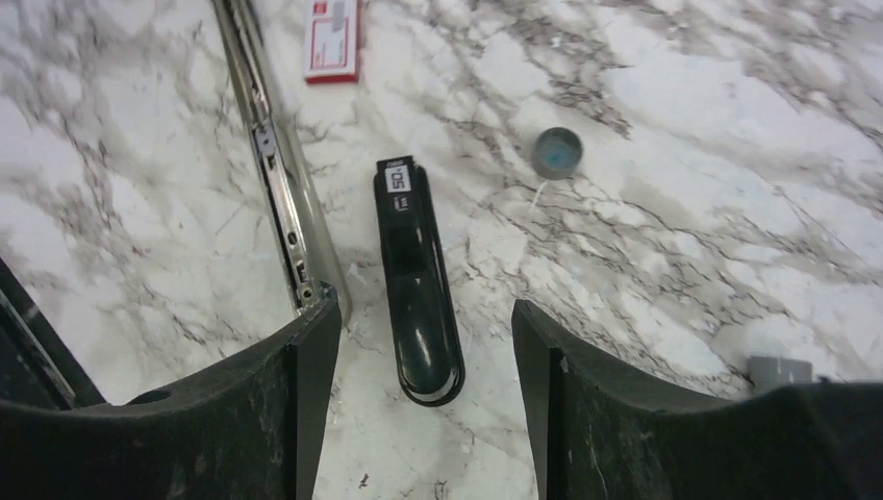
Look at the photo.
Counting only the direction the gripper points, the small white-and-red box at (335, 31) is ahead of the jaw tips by 25.9 cm.
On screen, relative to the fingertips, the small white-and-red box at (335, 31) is higher.
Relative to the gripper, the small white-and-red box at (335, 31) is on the left.
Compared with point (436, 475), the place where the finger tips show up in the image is higher.
